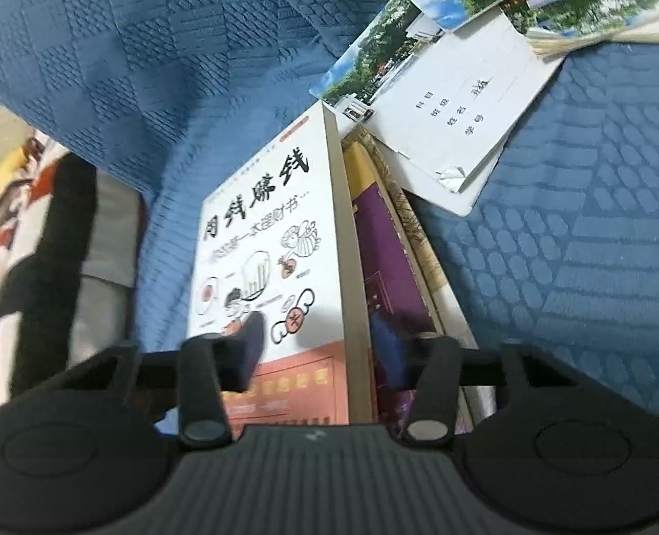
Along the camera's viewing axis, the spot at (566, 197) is 14.8 centimeters out.
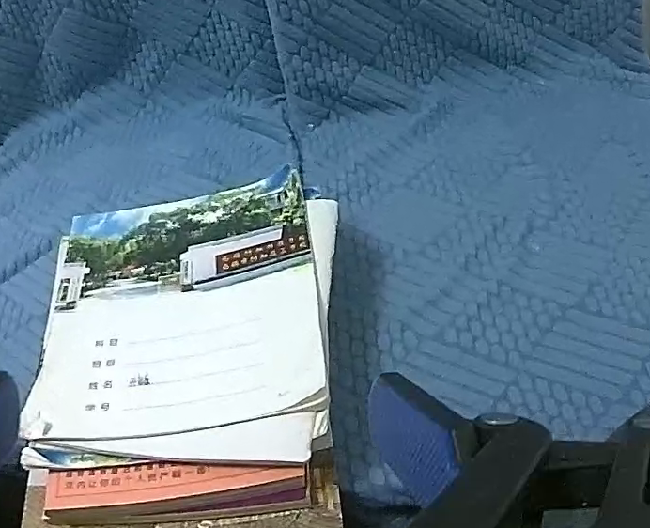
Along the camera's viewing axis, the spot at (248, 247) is 44.0 centimeters out.
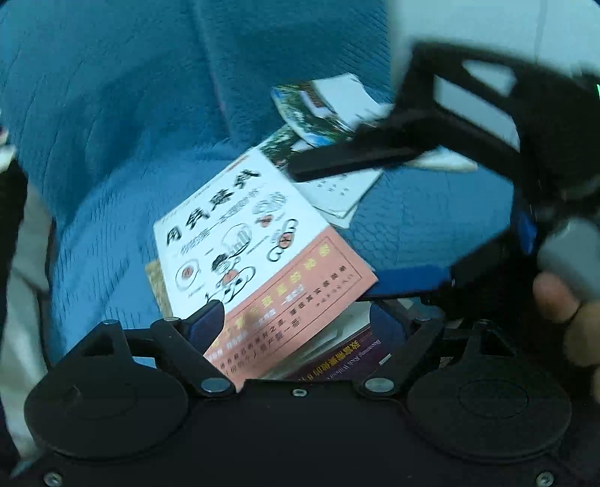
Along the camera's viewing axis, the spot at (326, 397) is 6.0 centimeters out.
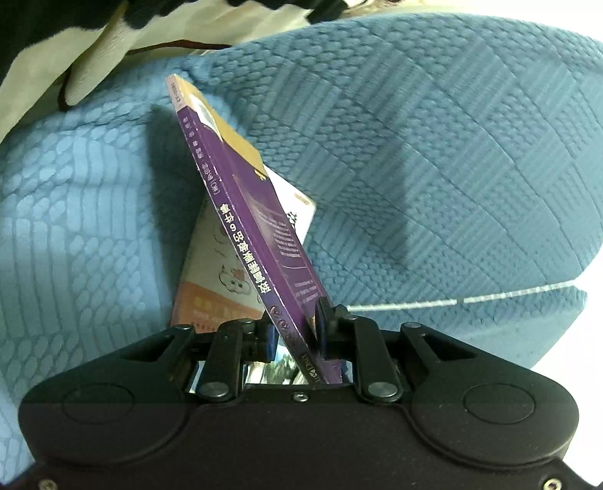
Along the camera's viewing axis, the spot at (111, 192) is 16.1 centimeters out.
